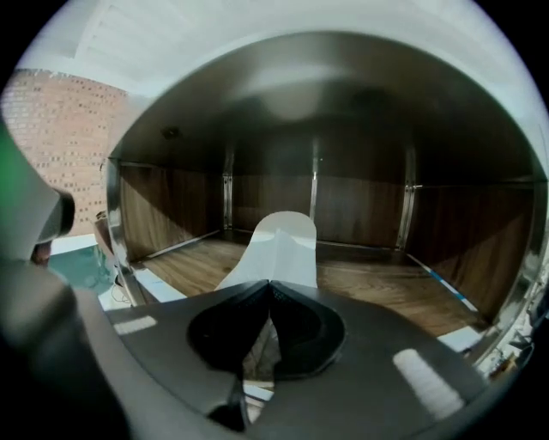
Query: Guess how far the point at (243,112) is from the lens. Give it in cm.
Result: About 11.3 cm.
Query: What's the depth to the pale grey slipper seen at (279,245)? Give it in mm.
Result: About 157 mm from the camera.
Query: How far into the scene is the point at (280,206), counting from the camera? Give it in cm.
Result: I'd estimate 49.0 cm.
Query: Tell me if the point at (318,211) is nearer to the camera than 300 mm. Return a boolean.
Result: false
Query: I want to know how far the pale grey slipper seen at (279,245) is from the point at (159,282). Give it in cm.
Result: About 22.8 cm.
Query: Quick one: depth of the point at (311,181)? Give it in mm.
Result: Looks like 439 mm.
